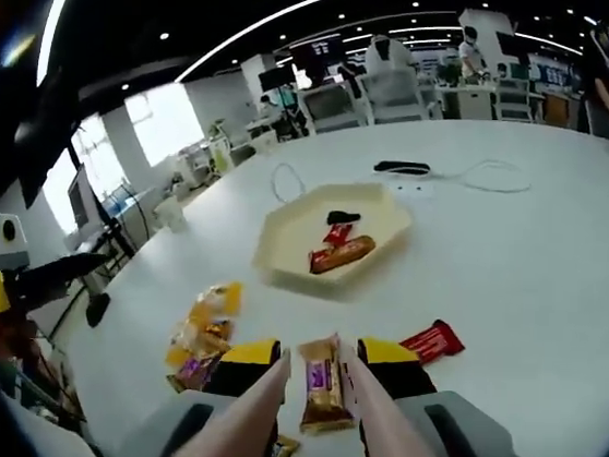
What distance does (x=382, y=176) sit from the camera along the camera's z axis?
1.363ft

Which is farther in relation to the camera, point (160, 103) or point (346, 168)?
point (160, 103)

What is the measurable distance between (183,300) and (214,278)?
62mm

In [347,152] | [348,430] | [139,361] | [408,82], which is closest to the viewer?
[348,430]

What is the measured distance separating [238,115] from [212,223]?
610.5 cm

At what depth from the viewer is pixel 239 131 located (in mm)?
3410

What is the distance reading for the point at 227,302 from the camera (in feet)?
0.86

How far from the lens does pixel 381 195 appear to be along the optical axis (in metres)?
0.33

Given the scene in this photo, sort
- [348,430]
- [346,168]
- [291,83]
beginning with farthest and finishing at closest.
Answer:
[291,83] → [346,168] → [348,430]

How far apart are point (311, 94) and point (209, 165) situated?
3.03m

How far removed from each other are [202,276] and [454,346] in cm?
35.3

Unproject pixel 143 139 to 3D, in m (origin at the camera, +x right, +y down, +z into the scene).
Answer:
(-3.390, -1.872, 3.703)

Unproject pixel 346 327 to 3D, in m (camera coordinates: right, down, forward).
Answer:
(0.038, 0.092, 0.198)

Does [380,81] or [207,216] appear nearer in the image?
[207,216]

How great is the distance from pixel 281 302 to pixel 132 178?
16.042 ft

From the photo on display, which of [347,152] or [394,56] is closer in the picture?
[347,152]

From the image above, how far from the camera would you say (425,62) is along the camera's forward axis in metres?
4.13

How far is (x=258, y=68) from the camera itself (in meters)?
4.95

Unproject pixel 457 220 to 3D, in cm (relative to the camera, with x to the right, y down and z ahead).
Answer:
(20.3, -1.1, 25.8)

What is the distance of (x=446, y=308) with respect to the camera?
0.17 metres

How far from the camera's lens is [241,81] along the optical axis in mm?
5452

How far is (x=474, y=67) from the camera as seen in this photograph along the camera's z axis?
2.06 m

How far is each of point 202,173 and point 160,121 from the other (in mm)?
1727
